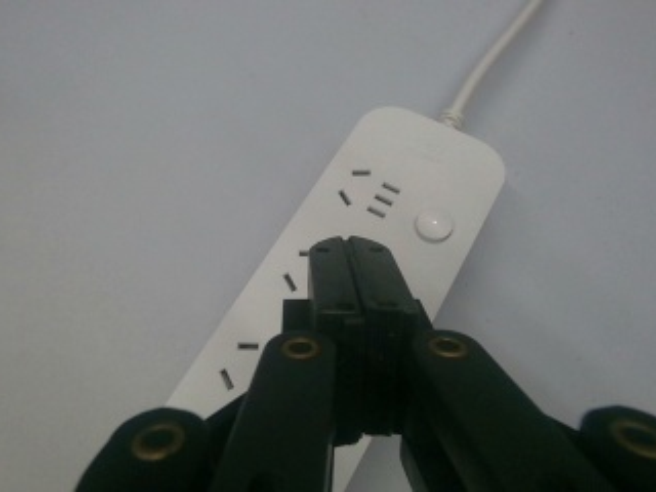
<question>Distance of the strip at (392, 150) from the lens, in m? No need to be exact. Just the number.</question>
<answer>0.19</answer>
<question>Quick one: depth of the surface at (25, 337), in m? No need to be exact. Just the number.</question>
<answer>0.19</answer>
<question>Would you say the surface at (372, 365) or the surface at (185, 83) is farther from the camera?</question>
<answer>surface at (185, 83)</answer>
